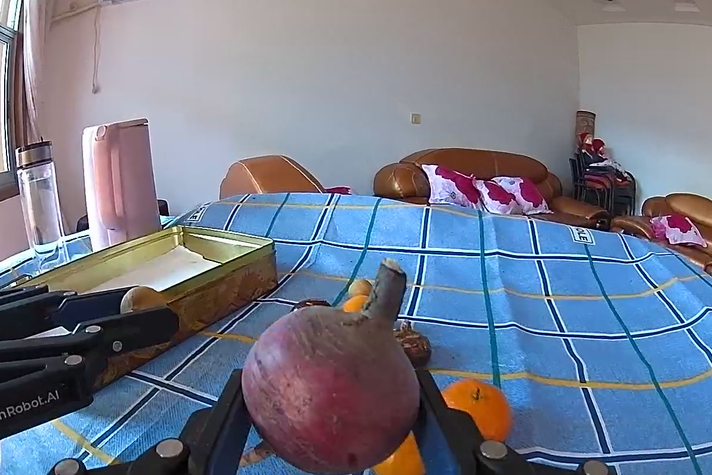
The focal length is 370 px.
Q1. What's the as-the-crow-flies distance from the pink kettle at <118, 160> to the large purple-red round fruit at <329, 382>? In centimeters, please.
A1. 55.5 cm.

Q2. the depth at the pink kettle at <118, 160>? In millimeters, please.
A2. 477 mm.

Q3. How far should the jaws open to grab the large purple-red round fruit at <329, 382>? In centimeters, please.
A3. 4.4 cm.

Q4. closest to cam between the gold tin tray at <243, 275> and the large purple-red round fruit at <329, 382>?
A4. The large purple-red round fruit.

